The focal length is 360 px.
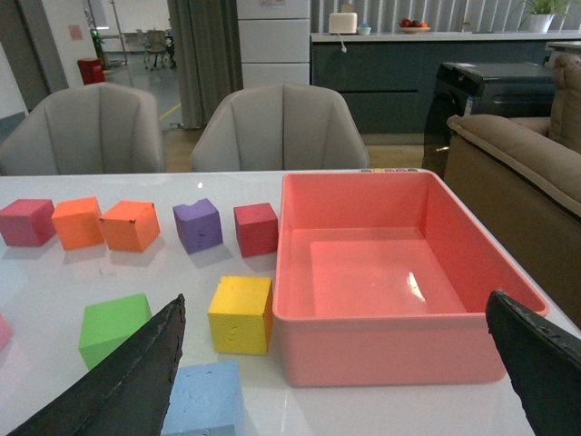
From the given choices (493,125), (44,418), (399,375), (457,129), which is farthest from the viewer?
(457,129)

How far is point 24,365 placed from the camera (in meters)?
0.401

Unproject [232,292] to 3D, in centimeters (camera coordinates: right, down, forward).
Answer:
(-6.5, 7.8, 40.2)

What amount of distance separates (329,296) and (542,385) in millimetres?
413

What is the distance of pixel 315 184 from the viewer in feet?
1.925

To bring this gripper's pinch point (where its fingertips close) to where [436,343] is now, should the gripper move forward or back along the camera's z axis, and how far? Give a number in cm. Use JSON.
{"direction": "forward", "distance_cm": 23.0}

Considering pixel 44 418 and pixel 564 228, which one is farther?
pixel 564 228

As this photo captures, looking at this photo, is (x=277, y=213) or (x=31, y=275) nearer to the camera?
(x=31, y=275)

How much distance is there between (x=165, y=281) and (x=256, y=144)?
1.919ft

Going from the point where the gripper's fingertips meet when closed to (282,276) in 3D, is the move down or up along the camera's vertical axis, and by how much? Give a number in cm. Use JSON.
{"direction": "down", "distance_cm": 3.8}

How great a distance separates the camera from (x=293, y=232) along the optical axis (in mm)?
625

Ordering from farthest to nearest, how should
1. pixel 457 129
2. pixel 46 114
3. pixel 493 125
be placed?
1. pixel 457 129
2. pixel 493 125
3. pixel 46 114

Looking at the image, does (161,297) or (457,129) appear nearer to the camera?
(161,297)

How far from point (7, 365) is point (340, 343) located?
14.74 inches

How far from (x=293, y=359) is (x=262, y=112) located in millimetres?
789

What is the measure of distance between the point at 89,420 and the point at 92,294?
20.05 inches

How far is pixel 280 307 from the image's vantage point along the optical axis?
352 millimetres

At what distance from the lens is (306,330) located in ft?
1.039

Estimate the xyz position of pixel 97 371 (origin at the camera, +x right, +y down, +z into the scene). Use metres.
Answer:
(-0.039, 0.030, 0.072)

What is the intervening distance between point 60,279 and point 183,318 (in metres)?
0.537

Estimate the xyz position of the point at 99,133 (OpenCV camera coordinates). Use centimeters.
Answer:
(-55.6, -25.7, 104.3)

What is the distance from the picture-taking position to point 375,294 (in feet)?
1.600

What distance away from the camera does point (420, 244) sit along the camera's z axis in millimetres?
585

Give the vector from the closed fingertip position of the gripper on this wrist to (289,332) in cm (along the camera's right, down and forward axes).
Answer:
(-1.0, 7.5, 21.9)

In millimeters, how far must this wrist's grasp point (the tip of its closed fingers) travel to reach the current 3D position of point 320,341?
242

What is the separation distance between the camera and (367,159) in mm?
947

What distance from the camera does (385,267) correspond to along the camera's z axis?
1.763ft
